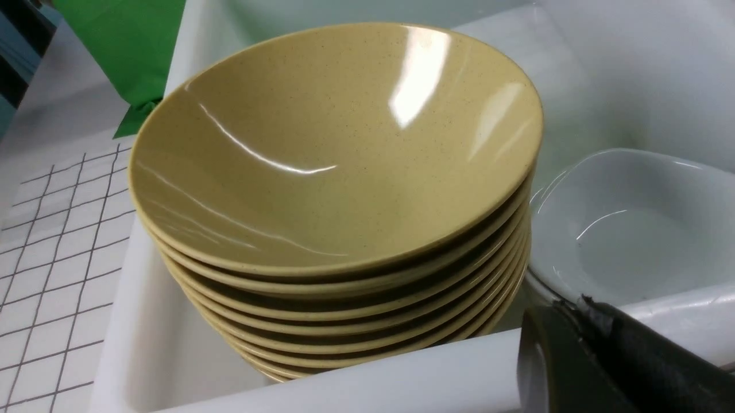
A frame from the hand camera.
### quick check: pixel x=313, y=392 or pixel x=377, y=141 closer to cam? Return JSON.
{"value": "pixel x=313, y=392"}

